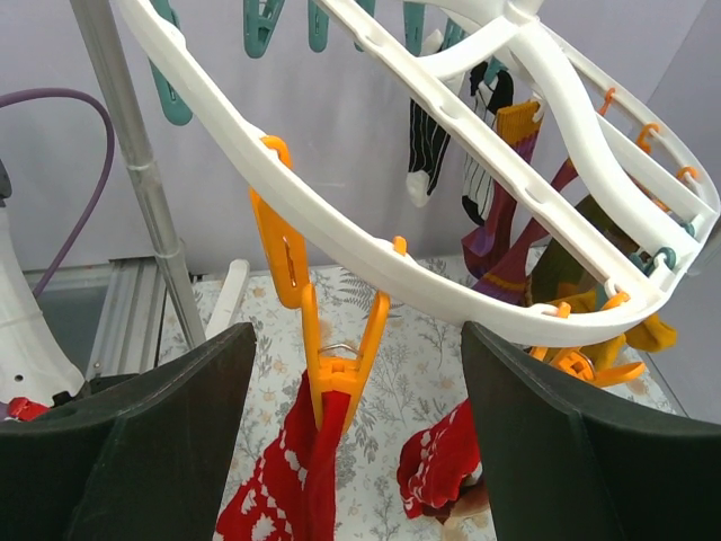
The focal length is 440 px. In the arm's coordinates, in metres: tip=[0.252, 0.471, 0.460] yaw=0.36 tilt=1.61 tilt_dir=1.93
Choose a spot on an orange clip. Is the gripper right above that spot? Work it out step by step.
Orange clip: pixel (352, 378)
Going straight down, the gripper lands: below the image
Gap right in the image ~ -0.001 m
Gap up in the image ~ -0.010 m (measured in the arm's xy plane; from this camera angle, the point appears above the landing spot)
Image right, in the arm's axes = (cos(yaw), sin(yaw)) = (cos(0.36), sin(0.36)) = (0.936, 0.352)
Image up, in the arm's axes = (-sin(yaw), cos(yaw)) = (-0.352, 0.936)
Move = gap right * image right + gap up * image up = -0.001 * (0.936, 0.352) + (-0.010) * (-0.352, 0.936) = (0.003, -0.010) m
Goal = tip + move = (0.252, 0.471) + (0.003, -0.010) = (0.255, 0.461) m
Length of the move = sqrt(0.003**2 + (-0.010)**2) = 0.010 m
Lined up (within 0.02 m)? 0.010 < 0.02, so yes
